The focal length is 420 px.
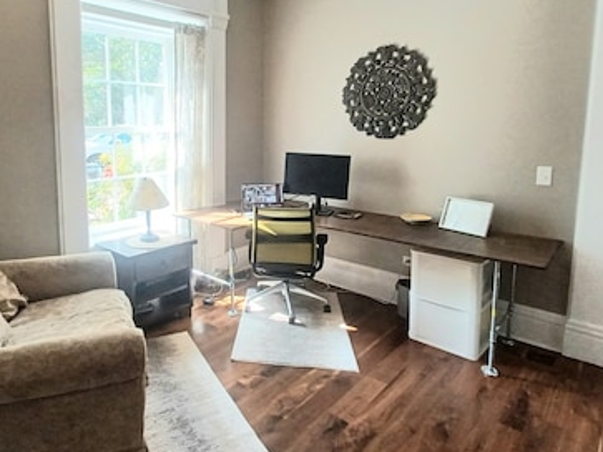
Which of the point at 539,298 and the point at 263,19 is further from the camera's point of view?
the point at 263,19

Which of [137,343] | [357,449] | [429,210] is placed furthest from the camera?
[429,210]

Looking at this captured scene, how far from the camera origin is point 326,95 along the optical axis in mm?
3616

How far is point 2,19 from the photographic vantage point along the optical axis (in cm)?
198

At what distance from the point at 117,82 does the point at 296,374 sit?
2.38 m

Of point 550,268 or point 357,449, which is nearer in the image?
point 357,449

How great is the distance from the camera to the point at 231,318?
316cm

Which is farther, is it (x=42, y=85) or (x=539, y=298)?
(x=539, y=298)

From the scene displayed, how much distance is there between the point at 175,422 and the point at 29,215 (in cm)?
147

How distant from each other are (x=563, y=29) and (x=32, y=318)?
11.2 ft

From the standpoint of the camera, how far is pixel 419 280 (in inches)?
118

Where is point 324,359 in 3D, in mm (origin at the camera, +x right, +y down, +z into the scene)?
(96, 780, 2747)

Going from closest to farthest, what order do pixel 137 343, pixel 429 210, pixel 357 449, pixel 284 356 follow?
pixel 137 343, pixel 357 449, pixel 284 356, pixel 429 210

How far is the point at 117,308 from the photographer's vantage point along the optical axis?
2134mm

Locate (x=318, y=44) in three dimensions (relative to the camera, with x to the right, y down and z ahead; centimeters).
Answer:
(12, -161, 356)

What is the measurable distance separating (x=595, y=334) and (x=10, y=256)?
350cm

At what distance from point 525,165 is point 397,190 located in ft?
2.80

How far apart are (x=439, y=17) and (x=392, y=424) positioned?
8.50ft

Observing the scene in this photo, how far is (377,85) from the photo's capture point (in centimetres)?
334

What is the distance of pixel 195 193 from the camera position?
3.52 metres

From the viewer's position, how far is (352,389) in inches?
98.7

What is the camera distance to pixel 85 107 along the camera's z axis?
265 centimetres

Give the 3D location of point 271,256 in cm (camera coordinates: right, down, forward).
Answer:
(-25, 20, 306)
